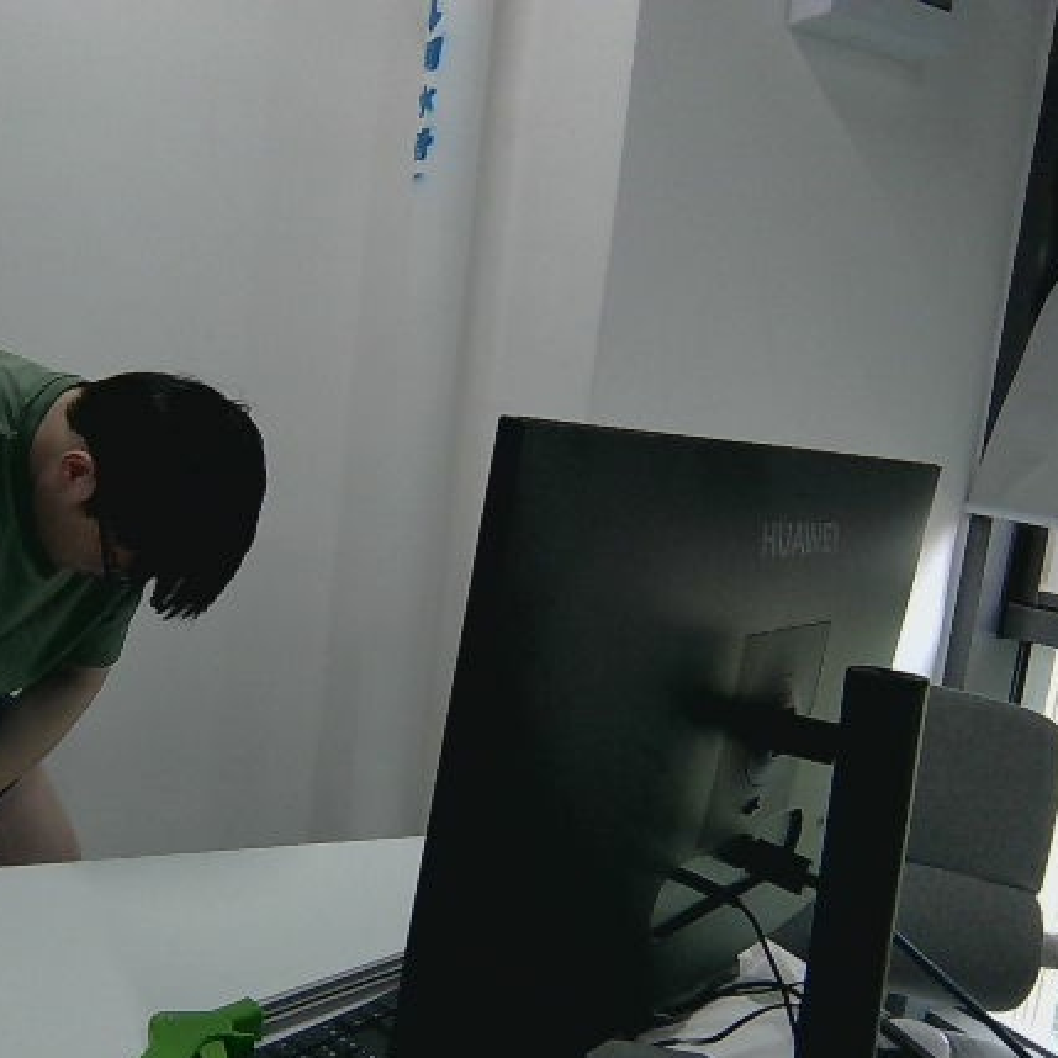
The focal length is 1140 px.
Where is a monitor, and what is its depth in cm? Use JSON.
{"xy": [676, 585], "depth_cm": 53.6}
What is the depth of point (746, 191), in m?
1.88
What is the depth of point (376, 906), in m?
1.03
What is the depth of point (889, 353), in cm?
208.6
